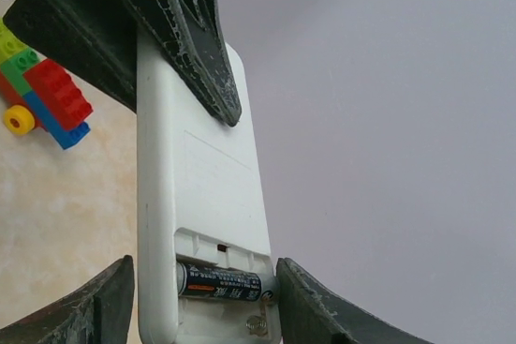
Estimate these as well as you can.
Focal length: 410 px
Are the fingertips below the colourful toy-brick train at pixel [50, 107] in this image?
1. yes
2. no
1
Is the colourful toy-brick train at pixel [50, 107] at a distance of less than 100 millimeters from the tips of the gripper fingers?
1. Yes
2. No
2
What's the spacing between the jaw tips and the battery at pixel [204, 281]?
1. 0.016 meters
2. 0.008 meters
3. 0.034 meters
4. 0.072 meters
3
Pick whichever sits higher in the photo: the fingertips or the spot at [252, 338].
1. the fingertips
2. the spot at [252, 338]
1
